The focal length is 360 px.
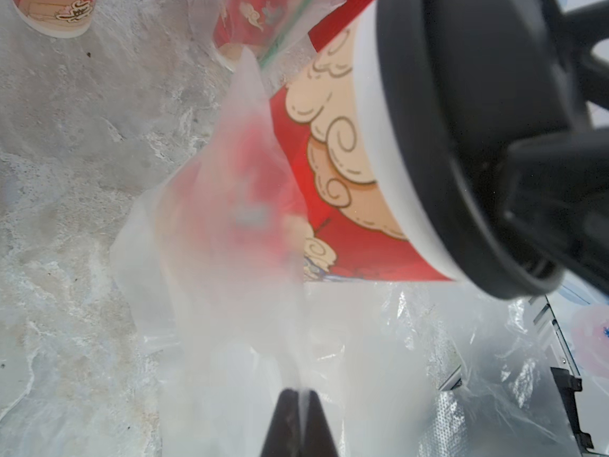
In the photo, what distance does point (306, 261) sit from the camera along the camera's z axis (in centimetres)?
12.0

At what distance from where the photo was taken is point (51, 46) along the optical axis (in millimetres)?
303

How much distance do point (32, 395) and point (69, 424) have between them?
1.26 inches

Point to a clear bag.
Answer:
(243, 328)

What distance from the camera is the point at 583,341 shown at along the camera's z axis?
0.66 m

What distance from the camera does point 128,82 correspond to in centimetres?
33.3

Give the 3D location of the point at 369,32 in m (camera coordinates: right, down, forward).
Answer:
(0.014, -0.039, 0.073)

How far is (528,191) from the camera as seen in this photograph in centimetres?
6.0

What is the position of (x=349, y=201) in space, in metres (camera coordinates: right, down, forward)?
(0.011, -0.006, 0.087)

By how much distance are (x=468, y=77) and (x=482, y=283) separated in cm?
3.8

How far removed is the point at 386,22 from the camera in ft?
0.22

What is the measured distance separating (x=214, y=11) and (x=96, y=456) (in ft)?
1.25

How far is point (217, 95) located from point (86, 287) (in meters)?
0.22

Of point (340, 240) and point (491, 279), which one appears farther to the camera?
point (340, 240)

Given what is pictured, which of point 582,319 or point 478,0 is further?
point 582,319

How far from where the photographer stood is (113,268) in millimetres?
293

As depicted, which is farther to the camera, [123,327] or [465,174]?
[123,327]

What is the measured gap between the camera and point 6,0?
0.29 m
